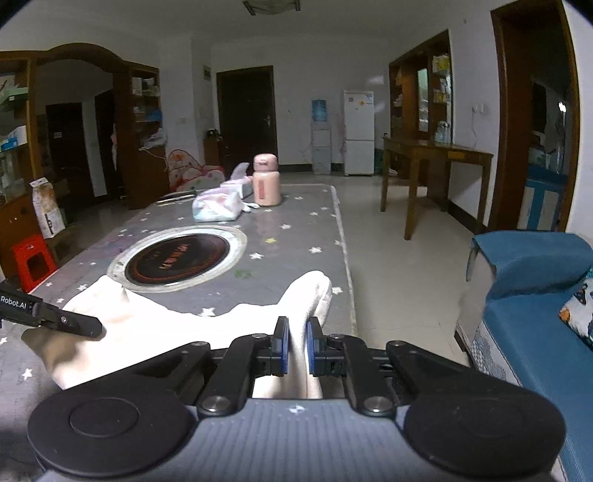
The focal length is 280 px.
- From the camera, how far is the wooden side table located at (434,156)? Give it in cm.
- 182.2 centimeters
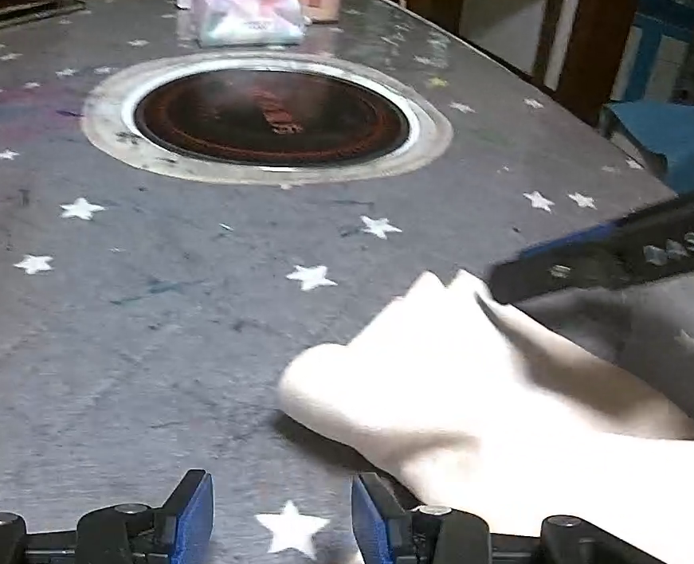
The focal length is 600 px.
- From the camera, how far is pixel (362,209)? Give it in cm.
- 37.8 centimeters
